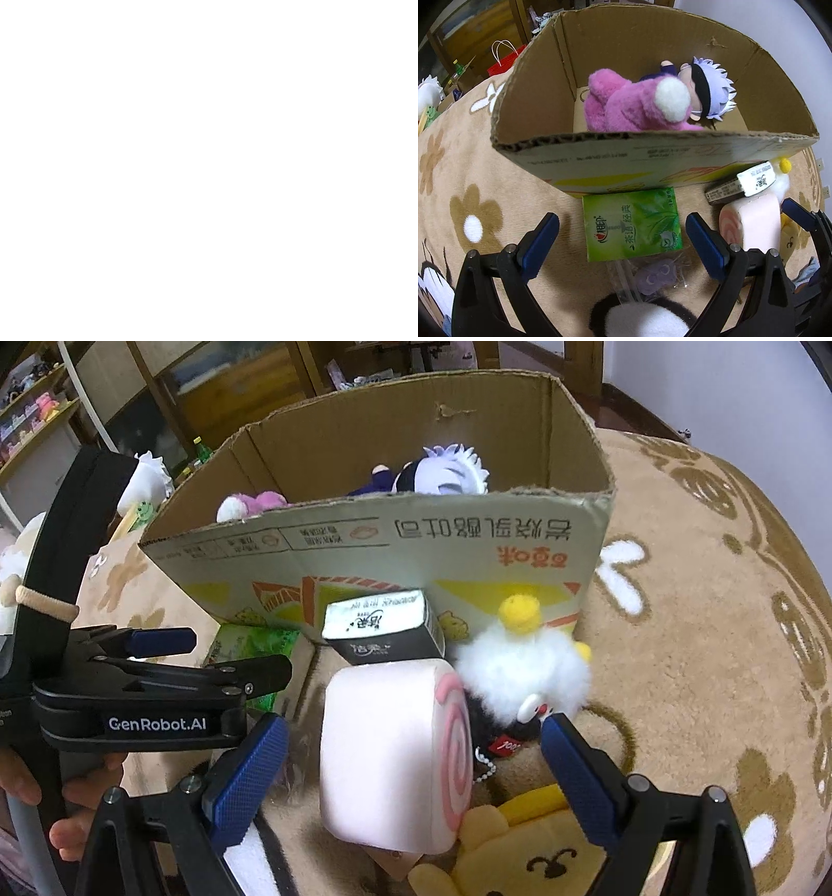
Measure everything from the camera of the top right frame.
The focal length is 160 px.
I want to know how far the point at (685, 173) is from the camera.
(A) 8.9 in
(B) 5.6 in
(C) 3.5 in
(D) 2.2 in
(C) 3.5 in
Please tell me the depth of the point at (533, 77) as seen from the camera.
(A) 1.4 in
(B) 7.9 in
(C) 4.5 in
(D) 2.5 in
(D) 2.5 in
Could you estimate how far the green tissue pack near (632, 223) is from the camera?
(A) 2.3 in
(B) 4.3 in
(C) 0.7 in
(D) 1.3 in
(B) 4.3 in
